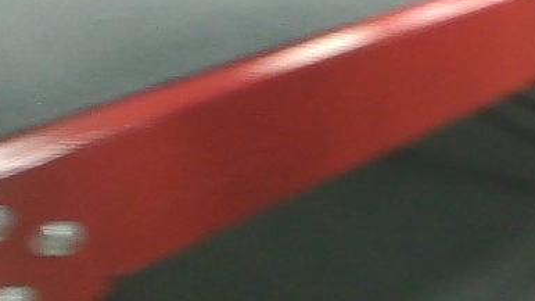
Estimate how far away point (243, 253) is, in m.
0.40
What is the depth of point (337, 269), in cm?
138.3
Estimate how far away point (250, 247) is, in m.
0.41
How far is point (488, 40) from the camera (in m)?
0.47
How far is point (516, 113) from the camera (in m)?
0.52
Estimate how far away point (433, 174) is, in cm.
48.0
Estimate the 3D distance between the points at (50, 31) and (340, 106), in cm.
24.1
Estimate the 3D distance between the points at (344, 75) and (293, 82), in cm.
3.2
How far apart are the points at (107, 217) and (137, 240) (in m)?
0.02
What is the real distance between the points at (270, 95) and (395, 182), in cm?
11.4
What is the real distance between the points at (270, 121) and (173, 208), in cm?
7.0
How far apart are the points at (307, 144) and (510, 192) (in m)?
1.26
